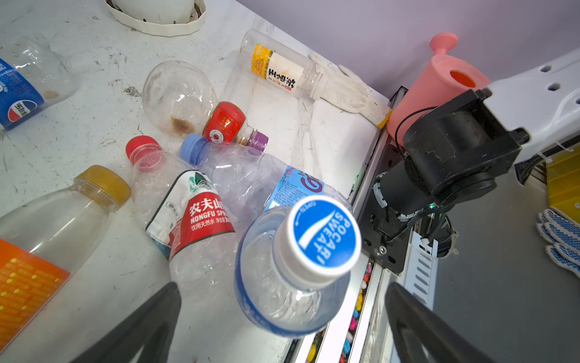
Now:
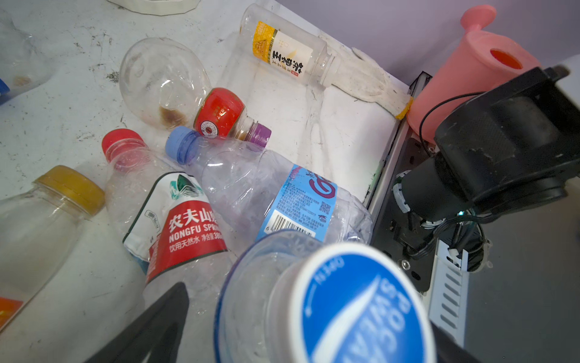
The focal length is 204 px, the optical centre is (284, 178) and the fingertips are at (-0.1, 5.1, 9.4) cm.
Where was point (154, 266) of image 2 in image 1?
[178, 242]
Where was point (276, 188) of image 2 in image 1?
[273, 184]
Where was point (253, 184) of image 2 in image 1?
[255, 181]
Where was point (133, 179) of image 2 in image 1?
[156, 176]
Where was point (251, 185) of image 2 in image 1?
[253, 182]
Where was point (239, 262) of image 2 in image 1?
[244, 237]
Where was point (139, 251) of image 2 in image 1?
[160, 237]
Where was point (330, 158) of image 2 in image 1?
[319, 161]
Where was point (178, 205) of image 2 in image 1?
[196, 195]
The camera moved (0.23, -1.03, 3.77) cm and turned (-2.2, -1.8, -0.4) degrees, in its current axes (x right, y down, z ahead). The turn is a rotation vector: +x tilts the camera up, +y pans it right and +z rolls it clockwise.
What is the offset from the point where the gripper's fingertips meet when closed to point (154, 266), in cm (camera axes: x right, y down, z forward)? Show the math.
Same point in image 1: (178, 242)
Lens distortion: small
Without the rotation = (178, 242) rotated by (2.2, 1.8, 0.4) degrees = (187, 232)
Parallax in y = 232 - 266 = -34 px
Pixels from centre = 232 - 178 = 54 px
Depth = (focal length * move down - pixels from centre * move ahead) / parallax = (204 * (-1.03) - 54 * 3.77) / (-34) = (-210.12 - 203.58) / (-34) = -413.7 / (-34) = 12.2 cm
Right of the camera ≈ -7.8 cm
Down from the camera ≈ 5.0 cm
Offset = (right, down, depth) - fingertips = (-7.8, 5.0, 12.2) - (-0.1, 5.1, 9.4) = (-7.7, -0.1, 2.8) cm
Is that point where the fingertips would close? no
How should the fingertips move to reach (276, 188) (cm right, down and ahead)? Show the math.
Same point in image 1: (273, 184)
Lens distortion: small
Without the rotation = (273, 184) rotated by (2.2, 1.8, 0.4) degrees = (279, 176)
Parallax in y = 176 - 188 = -12 px
Pixels from centre = 176 - 178 = -2 px
Depth = (focal length * move down - pixels from centre * move ahead) / parallax = (204 * (-1.03) - (-2) * 3.77) / (-12) = (-210.12 - (-7.54)) / (-12) = -202.58 / (-12) = 16.9 cm
Right of the camera = (x - centre x) * depth / focal length = (276 - 284) * 16.9 / 204 = -0.7 cm
Down from the camera = (y - centre y) * depth / focal length = (188 - 178) * 16.9 / 204 = 0.8 cm
Offset = (right, down, depth) - fingertips = (-0.7, 0.8, 16.9) - (-0.1, 5.1, 9.4) = (-0.6, -4.3, 7.5) cm
Is that point where the fingertips would close? no
